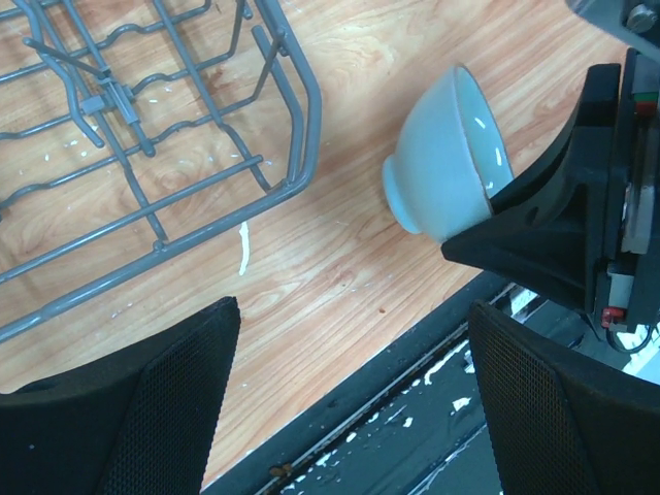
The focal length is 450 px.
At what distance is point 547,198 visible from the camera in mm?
165

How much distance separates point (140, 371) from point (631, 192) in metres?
0.145

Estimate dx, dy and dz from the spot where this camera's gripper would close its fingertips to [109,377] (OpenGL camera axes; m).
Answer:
(-0.046, -0.003, 0.068)

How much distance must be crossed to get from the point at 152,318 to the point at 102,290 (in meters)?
0.094

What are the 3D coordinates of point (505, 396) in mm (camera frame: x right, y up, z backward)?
(44, -37, -107)

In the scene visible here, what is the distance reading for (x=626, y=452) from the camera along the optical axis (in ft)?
0.193

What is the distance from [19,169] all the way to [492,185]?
0.926 feet

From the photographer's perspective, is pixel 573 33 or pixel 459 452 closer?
pixel 459 452

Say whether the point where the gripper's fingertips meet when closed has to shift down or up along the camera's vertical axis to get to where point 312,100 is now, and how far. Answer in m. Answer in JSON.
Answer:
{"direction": "up", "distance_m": 0.082}

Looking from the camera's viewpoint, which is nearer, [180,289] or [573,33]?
[180,289]

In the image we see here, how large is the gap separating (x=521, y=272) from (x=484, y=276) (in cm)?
12.0

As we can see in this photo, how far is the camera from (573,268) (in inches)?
7.53

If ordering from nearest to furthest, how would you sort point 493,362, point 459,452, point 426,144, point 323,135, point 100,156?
point 493,362, point 426,144, point 100,156, point 323,135, point 459,452

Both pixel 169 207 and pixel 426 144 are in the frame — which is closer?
pixel 426 144

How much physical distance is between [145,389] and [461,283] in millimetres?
271

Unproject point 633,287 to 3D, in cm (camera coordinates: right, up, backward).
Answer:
(11.1, -1.4, -15.5)

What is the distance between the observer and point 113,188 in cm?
25.9

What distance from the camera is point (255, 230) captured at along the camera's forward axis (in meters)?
0.281

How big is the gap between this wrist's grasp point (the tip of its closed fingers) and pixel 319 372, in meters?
0.156

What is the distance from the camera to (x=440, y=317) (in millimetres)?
325

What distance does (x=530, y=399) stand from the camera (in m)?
0.093

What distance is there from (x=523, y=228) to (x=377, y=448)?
7.75 inches

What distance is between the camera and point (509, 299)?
0.337 metres

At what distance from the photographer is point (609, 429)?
0.063 metres

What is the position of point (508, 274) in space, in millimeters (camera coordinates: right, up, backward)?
(92, -14, -225)

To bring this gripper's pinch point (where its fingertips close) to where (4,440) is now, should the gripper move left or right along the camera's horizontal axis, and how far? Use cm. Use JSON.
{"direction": "left", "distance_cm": 4.5}

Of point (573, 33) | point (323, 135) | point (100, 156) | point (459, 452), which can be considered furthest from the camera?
point (573, 33)
